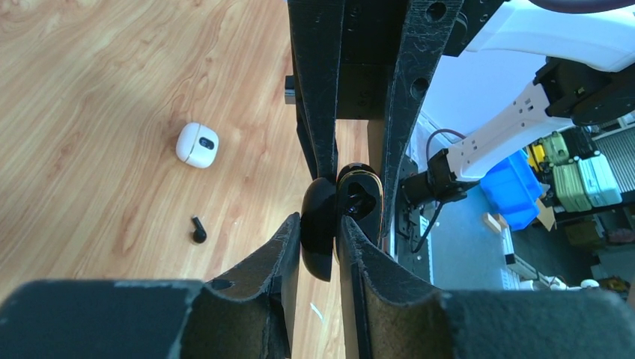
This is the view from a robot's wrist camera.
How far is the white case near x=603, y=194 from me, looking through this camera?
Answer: 3.22 m
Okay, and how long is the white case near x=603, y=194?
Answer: 0.51 m
